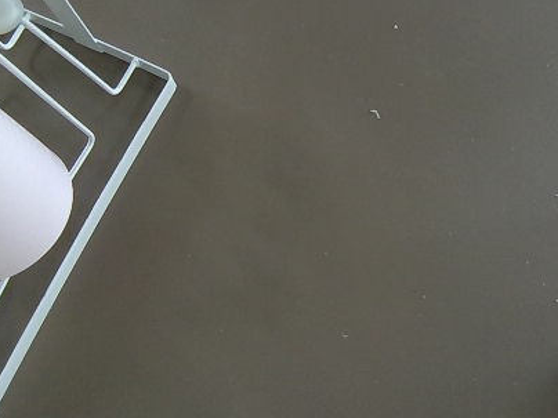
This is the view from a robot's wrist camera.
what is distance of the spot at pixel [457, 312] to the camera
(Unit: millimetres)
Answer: Looks like 372 mm.
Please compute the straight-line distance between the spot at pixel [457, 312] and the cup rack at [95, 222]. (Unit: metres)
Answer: That's roughly 0.220 m.
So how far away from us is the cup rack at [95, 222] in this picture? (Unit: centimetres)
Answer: 39.3 cm.
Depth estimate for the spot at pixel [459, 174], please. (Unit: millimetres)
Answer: About 390 mm from the camera.
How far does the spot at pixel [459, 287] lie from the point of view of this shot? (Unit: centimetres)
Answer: 37.5 cm from the camera.
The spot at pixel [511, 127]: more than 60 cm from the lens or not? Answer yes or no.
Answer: No
